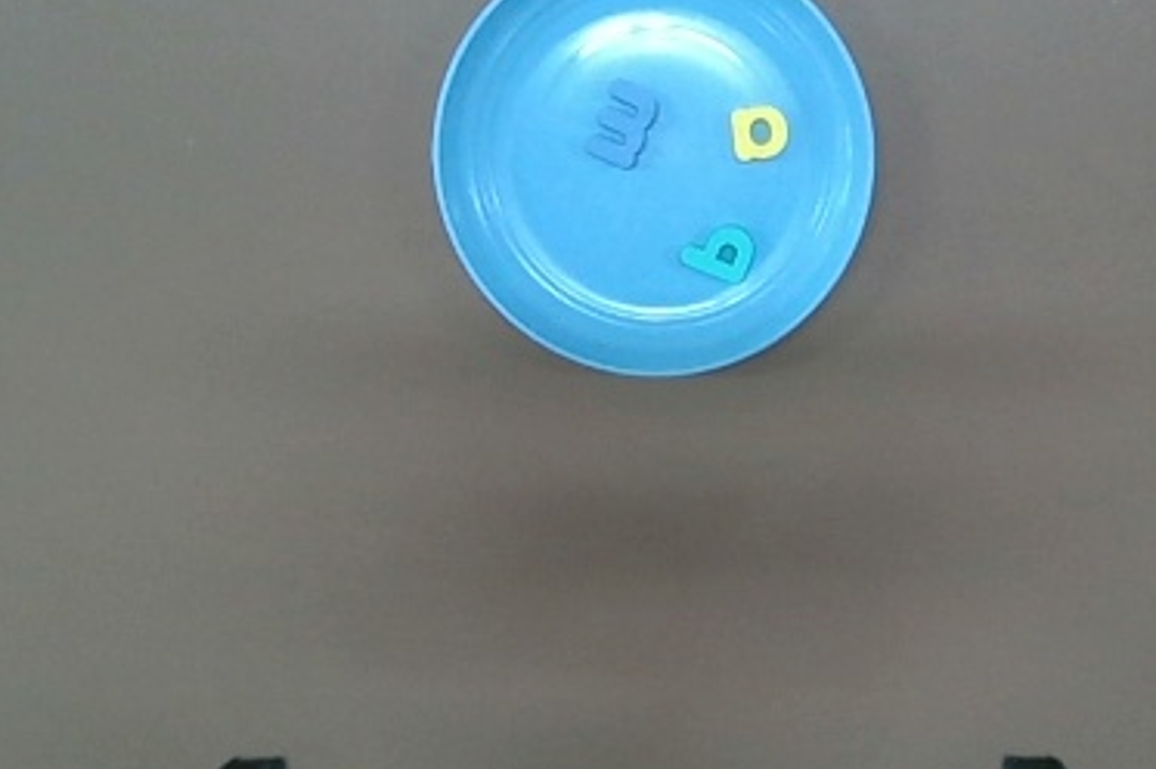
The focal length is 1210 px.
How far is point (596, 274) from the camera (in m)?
0.565
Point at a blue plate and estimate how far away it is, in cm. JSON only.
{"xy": [540, 268], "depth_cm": 56.2}
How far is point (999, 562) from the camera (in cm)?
60.1
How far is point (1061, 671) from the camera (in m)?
0.613
